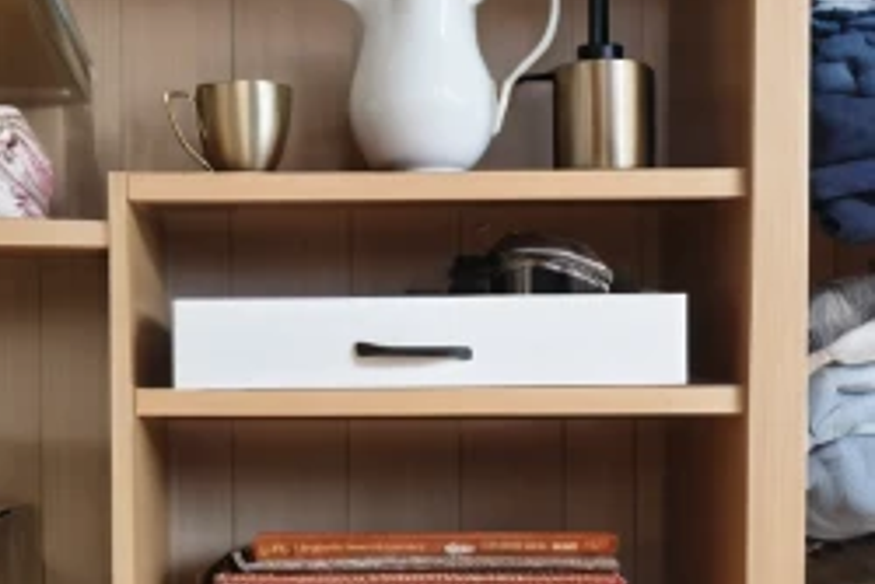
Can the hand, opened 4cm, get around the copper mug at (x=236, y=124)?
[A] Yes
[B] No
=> [B]
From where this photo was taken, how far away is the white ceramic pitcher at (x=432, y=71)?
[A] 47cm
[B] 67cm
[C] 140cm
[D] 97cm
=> [C]
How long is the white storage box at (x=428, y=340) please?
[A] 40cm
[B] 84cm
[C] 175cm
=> [A]
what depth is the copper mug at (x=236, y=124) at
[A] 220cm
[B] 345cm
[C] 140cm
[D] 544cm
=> [C]
